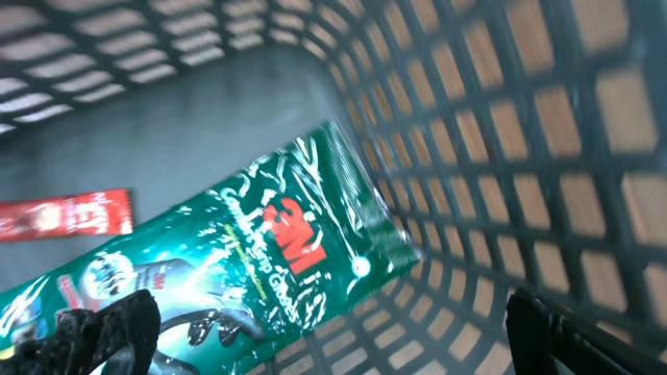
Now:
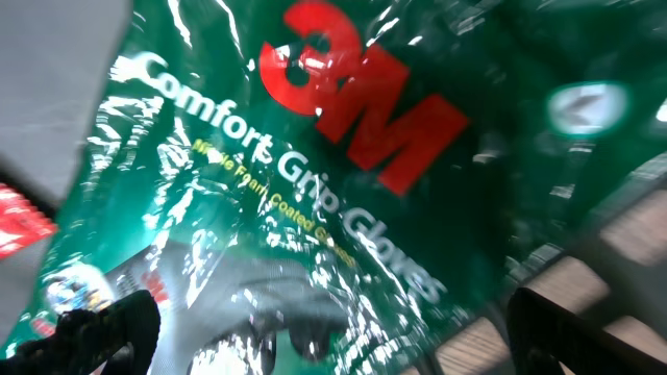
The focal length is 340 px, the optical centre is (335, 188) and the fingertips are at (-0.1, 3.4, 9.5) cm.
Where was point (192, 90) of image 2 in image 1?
[239, 207]
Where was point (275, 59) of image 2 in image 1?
[273, 211]
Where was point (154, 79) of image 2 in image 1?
[228, 196]
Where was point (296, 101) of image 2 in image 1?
[272, 227]
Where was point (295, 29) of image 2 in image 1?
[283, 205]
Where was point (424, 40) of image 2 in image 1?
[321, 226]
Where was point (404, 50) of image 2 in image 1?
[314, 226]
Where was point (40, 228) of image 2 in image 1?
[123, 229]
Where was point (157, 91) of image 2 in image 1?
[227, 200]
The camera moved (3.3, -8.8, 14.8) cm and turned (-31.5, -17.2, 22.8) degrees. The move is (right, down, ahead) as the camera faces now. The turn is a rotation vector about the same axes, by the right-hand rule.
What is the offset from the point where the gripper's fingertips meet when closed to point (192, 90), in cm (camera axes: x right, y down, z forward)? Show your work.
Same point in image 1: (239, 207)
Lens distortion: small
Corrected for the turn = (239, 207) rotated by (31.5, 17.2, -22.8) degrees = (315, 32)
Disparity in x = 315 − 192 = 123 px
Pixels from centre = 315 − 335 = -20 px
Depth = (focal length × move right − pixels from centre × move ahead) / disparity = (340 × 3.3 − (-20) × 14.8) / 123 = (1122 − (-296)) / 123 = 1418 / 123 = 11.5 cm
Right of the camera = (x − centre x) × depth / focal length = (192 − 335) × 11.5 / 340 = -4.8 cm
Down from the camera = (y − centre y) × depth / focal length = (90 − 188) × 11.5 / 340 = -3.3 cm
Offset = (right, down, depth) − fingertips = (-4.8, -3.3, 11.5) − (-0.1, 3.4, 9.5) = (-4.7, -6.7, 2.0) cm
Would the fingertips close on that exact spot? no
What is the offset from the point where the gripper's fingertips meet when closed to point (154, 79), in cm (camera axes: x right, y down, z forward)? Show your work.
Same point in image 1: (228, 196)
Lens distortion: small
Corrected for the turn = (228, 196) rotated by (31.5, 17.2, -22.8) degrees = (300, 26)
Disparity in x = 300 − 154 = 146 px
Pixels from centre = 300 − 335 = -35 px
Depth = (focal length × move right − pixels from centre × move ahead) / disparity = (340 × 3.3 − (-35) × 14.8) / 146 = (1122 − (-518)) / 146 = 1640 / 146 = 11.2 cm
Right of the camera = (x − centre x) × depth / focal length = (154 − 335) × 11.2 / 340 = -6.0 cm
Down from the camera = (y − centre y) × depth / focal length = (79 − 188) × 11.2 / 340 = -3.6 cm
Offset = (right, down, depth) − fingertips = (-6.0, -3.6, 11.2) − (-0.1, 3.4, 9.5) = (-5.9, -7.0, 1.7) cm
Would the fingertips close on that exact spot? no
